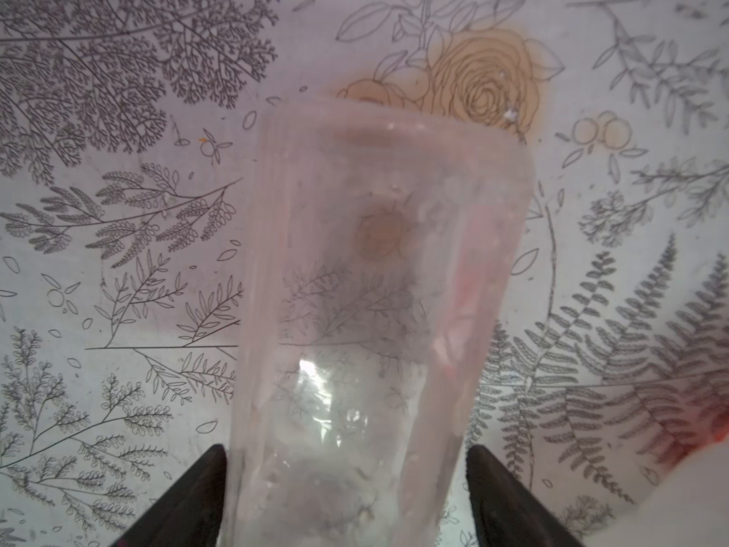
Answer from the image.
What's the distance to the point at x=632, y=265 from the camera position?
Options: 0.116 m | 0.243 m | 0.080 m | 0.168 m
0.116 m
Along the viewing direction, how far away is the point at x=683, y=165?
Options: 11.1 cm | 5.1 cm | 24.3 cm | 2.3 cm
11.1 cm
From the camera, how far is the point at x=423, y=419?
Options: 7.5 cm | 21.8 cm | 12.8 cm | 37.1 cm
12.8 cm
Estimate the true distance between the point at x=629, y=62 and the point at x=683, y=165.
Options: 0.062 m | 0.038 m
0.038 m
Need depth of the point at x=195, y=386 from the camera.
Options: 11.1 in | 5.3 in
5.3 in
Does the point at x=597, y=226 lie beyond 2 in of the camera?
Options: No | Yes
Yes
